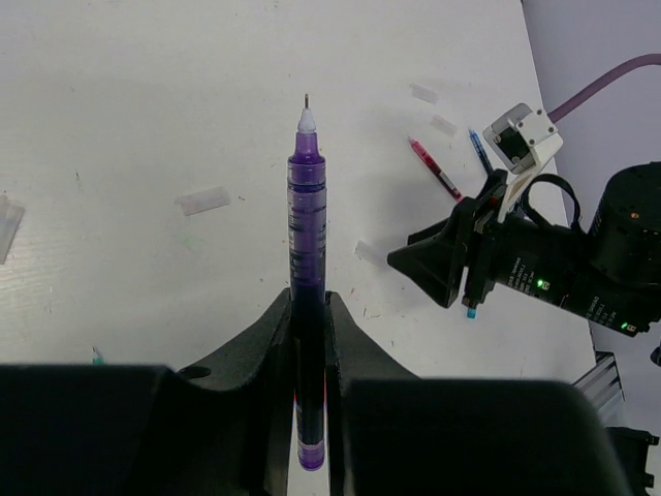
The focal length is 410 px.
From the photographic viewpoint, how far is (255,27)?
0.394 meters

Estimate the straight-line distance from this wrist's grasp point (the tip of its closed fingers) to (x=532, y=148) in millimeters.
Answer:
207

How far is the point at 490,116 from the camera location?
2.003 feet

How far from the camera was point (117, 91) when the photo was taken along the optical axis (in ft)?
1.035

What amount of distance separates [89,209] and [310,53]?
27.3cm

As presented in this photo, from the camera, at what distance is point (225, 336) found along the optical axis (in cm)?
34.2

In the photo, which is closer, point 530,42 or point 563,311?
point 563,311

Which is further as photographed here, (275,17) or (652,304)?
(275,17)

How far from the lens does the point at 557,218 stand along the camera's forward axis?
0.695 m

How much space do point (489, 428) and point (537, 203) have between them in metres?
0.719

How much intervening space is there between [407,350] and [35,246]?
0.362 m

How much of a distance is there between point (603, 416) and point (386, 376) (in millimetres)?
822

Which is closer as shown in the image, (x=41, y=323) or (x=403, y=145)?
(x=41, y=323)

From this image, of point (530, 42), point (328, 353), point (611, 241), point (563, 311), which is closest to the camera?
point (328, 353)

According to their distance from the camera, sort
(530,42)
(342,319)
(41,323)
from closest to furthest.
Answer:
(342,319) → (41,323) → (530,42)

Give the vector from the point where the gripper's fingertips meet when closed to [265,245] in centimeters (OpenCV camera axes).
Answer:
(-5.2, -2.3, 22.4)

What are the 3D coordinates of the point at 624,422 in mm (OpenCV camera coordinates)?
(547, 317, 741)

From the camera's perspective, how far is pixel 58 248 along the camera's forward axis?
0.281 metres

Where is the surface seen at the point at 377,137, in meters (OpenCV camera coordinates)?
(0.056, -0.131, 0.470)

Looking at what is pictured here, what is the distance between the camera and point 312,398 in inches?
4.93

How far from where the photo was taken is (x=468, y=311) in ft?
1.714

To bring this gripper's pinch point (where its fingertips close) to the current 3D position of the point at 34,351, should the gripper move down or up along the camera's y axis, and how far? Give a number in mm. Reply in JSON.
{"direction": "down", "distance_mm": 50}

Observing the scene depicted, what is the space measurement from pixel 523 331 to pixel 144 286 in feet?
1.711

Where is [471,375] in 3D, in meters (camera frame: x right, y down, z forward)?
(0.183, 0.160, 0.516)

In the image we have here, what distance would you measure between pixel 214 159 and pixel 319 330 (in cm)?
27.8

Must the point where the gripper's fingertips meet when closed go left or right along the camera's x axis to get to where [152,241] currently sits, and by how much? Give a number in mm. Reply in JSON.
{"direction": "left", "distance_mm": 133}

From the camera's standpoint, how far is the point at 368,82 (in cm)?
47.2
